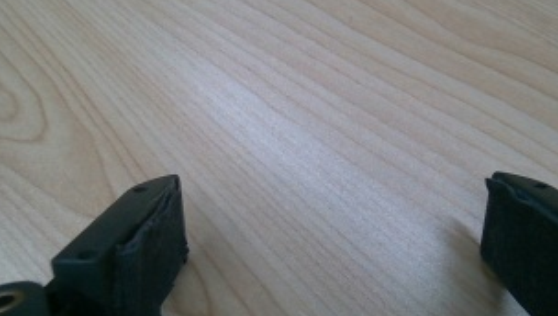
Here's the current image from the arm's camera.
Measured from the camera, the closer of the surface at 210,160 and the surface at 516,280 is the surface at 516,280.
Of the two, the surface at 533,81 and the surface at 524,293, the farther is the surface at 533,81.
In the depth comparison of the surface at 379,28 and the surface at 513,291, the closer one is the surface at 513,291.
